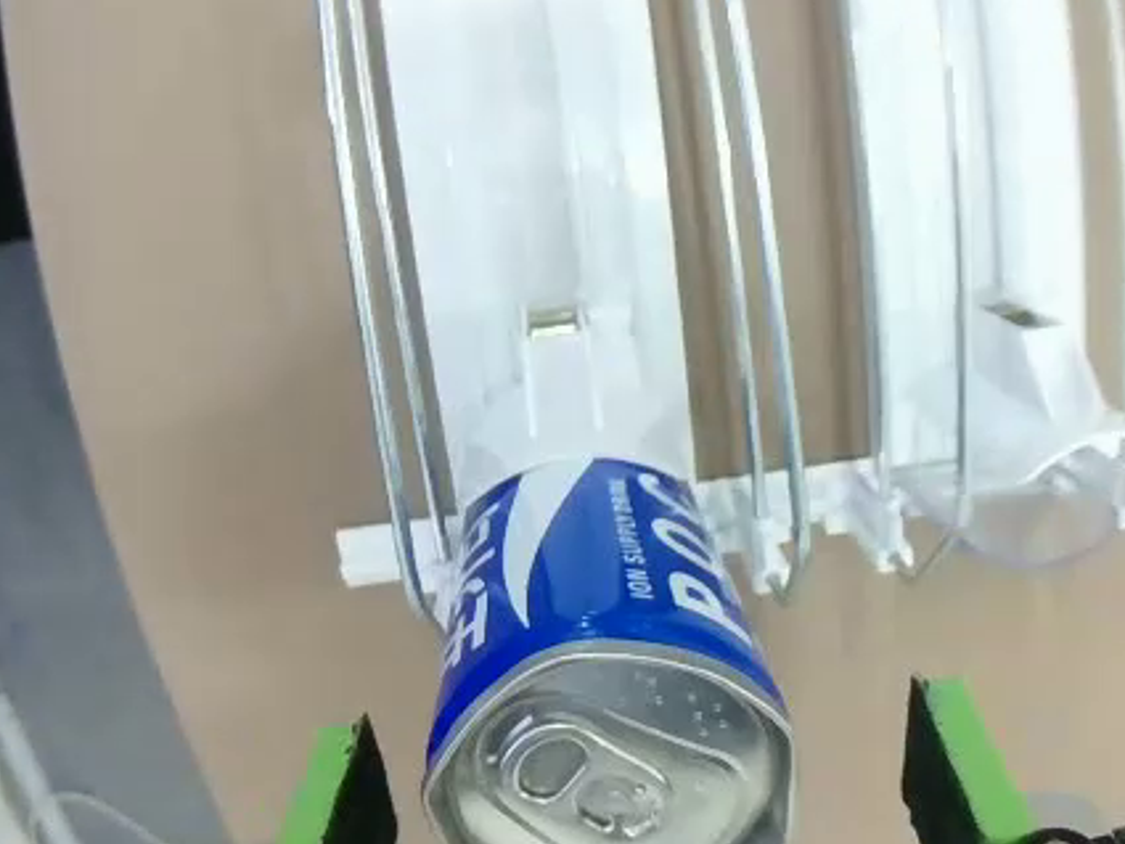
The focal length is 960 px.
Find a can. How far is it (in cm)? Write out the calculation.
Location: (607, 787)
Opposite edges: (440, 691), (779, 691)
Size in the image = 779 - 440 = 339 px
Real size ~ 4.6 cm
Depth = focal length * real size / size in the image = 960 * 4.6 / 339 = 13.0 cm
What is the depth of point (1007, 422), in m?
0.22
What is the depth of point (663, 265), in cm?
23.5
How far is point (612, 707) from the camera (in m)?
0.12
